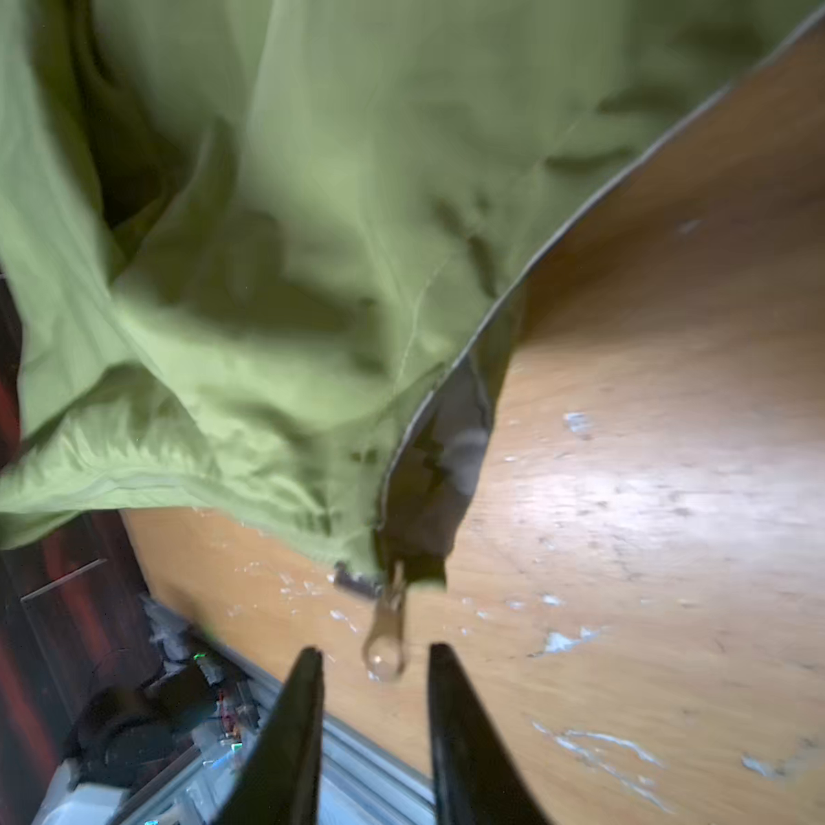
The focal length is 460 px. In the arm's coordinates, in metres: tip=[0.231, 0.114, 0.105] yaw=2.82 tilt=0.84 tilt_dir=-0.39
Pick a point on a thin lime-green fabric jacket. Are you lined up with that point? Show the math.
Thin lime-green fabric jacket: at (253, 390)
Spot straight below the gripper: (578, 483)
Error right in the image ≈ -0.067 m
Error up in the image ≈ 0.034 m
Image right, in the arm's axes = (cos(yaw), sin(yaw)) = (cos(2.82), sin(2.82)) = (-0.949, 0.316)
Image up, in the arm's axes = (-sin(yaw), cos(yaw)) = (-0.316, -0.949)
Move = error right × image right + error up × image up = -0.067 × (-0.949, 0.316) + 0.034 × (-0.316, -0.949) = (0.053, -0.053) m
Target = tip + move = (0.231, 0.114) + (0.053, -0.053) = (0.284, 0.061) m
Length of the move = √(0.053² + (-0.053)²) = 0.075 m
Lined up (within 0.02 m)? 0.075 ≥ 0.02, so no
